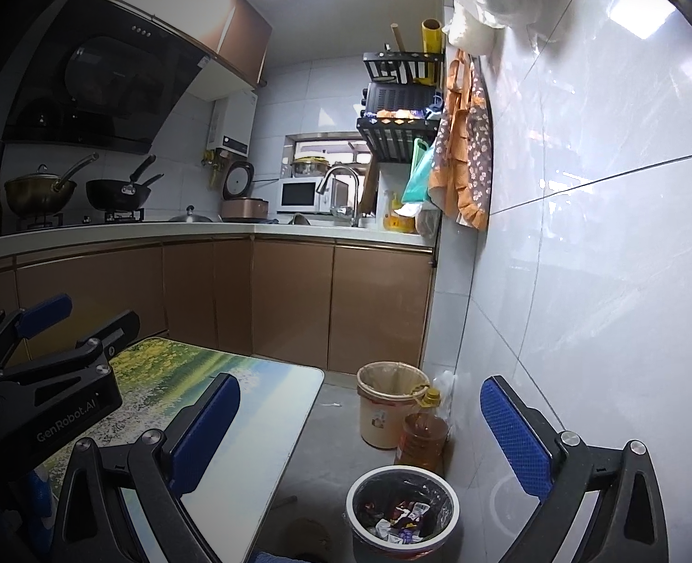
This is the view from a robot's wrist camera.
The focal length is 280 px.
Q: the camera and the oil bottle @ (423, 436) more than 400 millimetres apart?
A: Yes
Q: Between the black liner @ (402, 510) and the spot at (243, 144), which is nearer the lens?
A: The black liner @ (402, 510)
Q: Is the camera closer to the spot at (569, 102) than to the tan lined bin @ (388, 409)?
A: Yes
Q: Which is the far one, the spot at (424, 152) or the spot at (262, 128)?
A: The spot at (262, 128)
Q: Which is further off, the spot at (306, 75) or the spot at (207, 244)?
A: The spot at (306, 75)
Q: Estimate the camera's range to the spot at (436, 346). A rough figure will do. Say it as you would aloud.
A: One thousand eighty-six millimetres
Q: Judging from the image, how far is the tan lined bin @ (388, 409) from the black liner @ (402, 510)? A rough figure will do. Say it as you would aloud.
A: Four hundred nine millimetres
